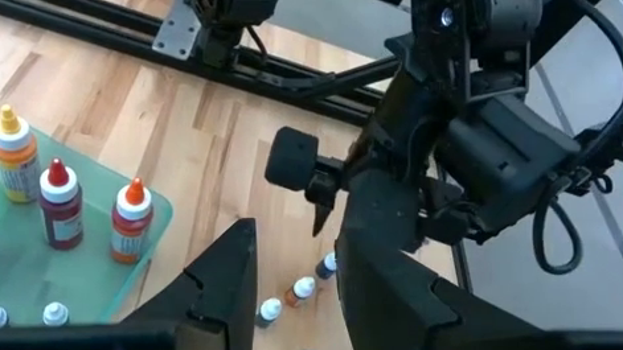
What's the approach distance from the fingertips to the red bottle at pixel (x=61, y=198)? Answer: Roughly 21.2 centimetres.
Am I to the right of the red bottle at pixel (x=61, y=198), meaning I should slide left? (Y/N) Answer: Y.
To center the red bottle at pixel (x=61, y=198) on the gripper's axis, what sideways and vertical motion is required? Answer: Left: 17.1 centimetres, then down: 8.5 centimetres.
